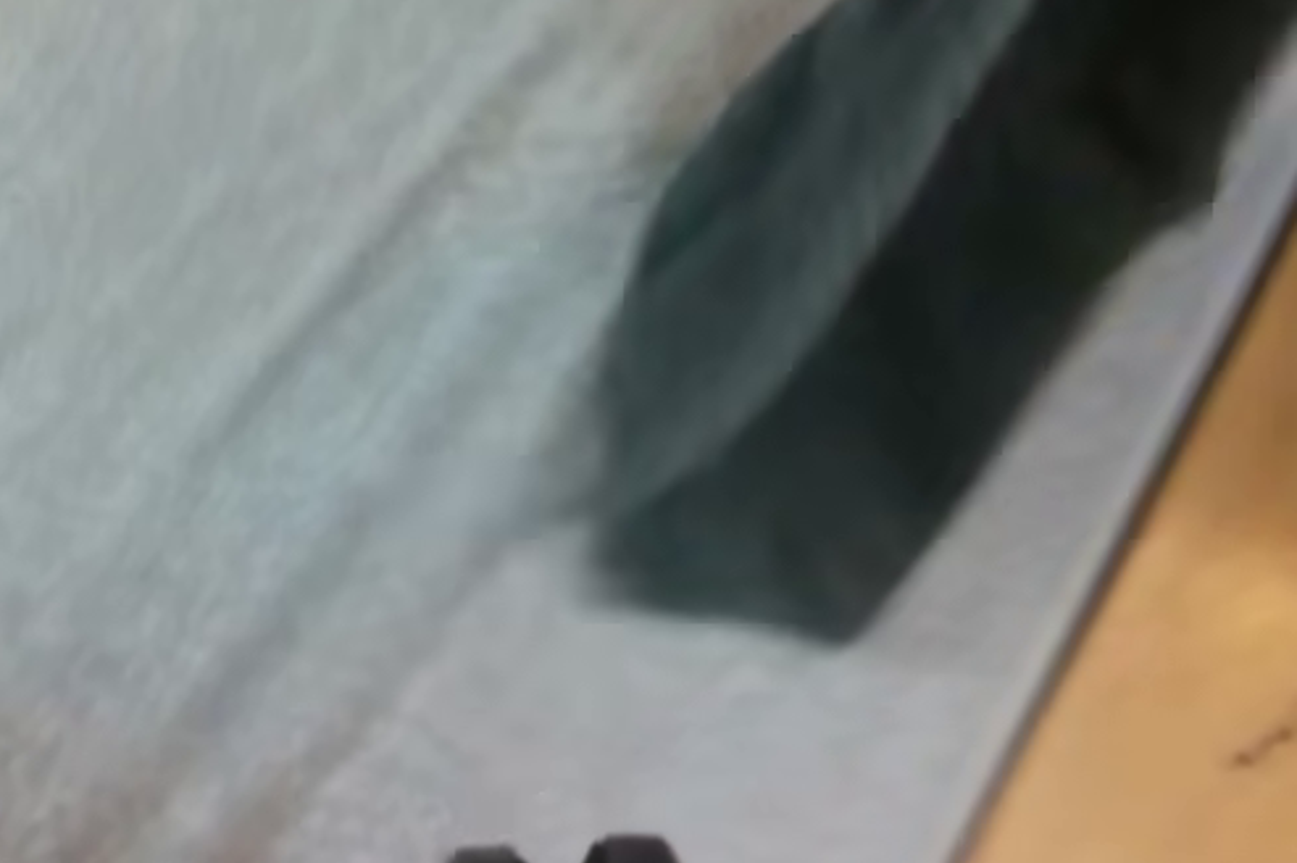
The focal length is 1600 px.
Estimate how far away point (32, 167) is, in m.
0.397
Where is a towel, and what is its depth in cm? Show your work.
Pixel: (877, 356)
Opposite edges: (811, 25), (1115, 272)
Size in the image = √((1115 − 811)² + (272 − 25)²) = 392 px
True size ≈ 10.6 cm
Distance from the camera = focal length × true size / size in the image = 1600 × 10.6 / 392 = 43.3 cm
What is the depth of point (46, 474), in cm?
37.6
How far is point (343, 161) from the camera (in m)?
0.409
